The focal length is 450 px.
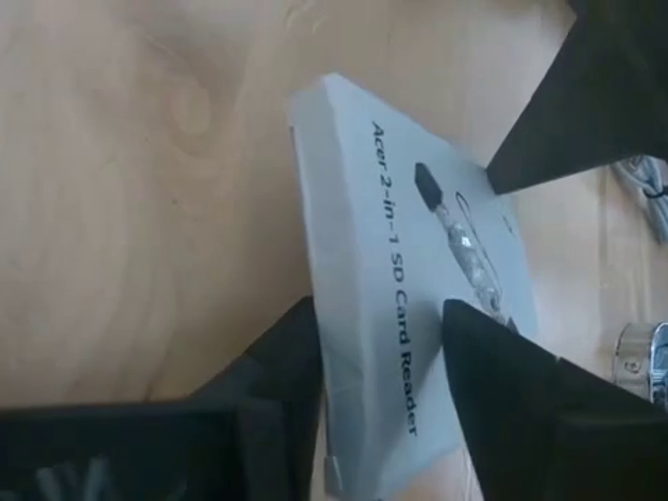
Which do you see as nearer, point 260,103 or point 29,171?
point 29,171

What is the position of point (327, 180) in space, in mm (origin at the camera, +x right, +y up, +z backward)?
(-1, 14, -90)

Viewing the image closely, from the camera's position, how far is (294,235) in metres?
0.117

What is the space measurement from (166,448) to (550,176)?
0.501ft

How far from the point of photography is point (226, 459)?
3.6 cm

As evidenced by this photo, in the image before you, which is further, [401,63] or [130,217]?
[401,63]

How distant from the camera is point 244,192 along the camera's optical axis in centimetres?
10.9

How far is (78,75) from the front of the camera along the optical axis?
0.288ft

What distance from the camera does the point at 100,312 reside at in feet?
0.279

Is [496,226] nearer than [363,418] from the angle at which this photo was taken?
No

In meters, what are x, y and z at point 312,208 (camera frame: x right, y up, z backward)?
(-0.004, 0.008, -0.090)

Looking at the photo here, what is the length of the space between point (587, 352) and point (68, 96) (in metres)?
0.249

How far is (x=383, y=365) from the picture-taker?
0.086m

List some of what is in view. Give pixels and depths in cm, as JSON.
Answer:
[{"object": "white box", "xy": [384, 238], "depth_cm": 9.5}]

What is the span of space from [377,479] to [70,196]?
7.7 centimetres

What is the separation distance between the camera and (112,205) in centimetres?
8.9

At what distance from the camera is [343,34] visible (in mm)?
139
